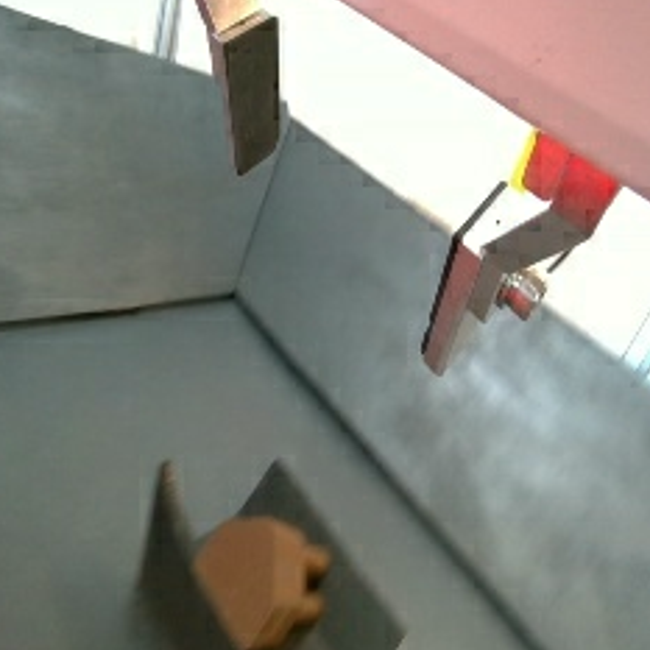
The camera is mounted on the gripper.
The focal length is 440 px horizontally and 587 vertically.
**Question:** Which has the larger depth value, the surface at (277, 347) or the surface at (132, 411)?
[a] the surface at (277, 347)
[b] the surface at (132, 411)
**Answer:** a

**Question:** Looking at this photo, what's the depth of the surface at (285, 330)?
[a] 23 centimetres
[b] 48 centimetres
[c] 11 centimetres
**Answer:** b

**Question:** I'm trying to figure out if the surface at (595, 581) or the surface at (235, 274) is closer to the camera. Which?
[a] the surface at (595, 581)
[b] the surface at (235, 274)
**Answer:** a

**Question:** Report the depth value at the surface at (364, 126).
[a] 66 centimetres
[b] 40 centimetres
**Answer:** a

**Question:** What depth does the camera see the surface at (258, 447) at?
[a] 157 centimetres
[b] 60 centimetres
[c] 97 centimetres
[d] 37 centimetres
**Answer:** d

